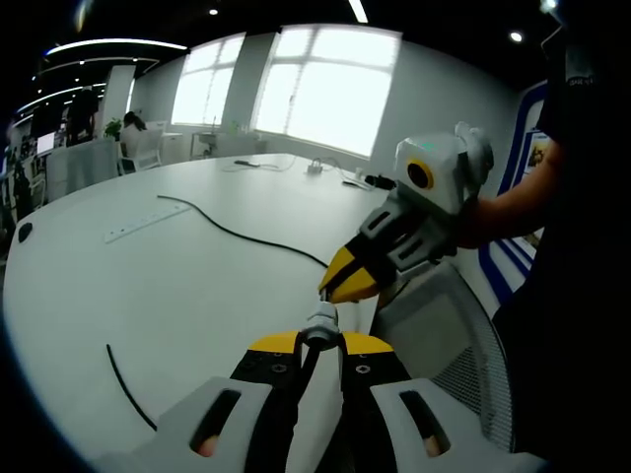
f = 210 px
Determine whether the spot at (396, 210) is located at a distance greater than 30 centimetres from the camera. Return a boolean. False
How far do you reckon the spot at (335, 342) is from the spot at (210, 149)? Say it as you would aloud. Three hundred fifty-four centimetres
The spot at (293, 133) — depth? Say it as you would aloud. Two hundred sixty-two centimetres
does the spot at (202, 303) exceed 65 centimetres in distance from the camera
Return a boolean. False
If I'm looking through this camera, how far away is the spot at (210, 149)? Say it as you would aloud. Two hundred eighty centimetres
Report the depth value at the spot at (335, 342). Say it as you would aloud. Eleven centimetres
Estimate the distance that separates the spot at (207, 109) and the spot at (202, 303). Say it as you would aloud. Four hundred thirteen centimetres
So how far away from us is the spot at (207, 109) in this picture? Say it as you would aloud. Two hundred ninety-five centimetres
